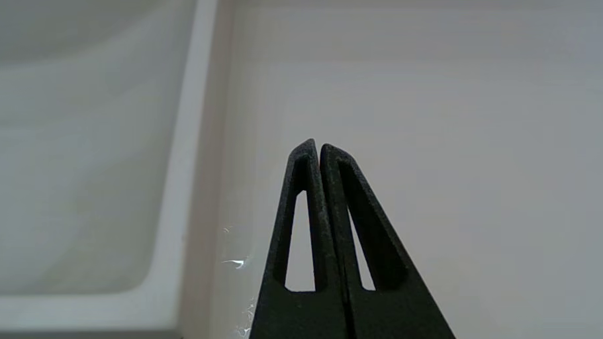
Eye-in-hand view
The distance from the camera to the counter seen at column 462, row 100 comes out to 34 cm.
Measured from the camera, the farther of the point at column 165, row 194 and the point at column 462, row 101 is the point at column 462, row 101.
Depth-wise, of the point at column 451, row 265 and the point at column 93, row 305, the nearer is the point at column 93, row 305.
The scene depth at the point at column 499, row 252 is 27 cm.
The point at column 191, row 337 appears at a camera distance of 20 cm.
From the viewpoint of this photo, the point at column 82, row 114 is 38 cm away.
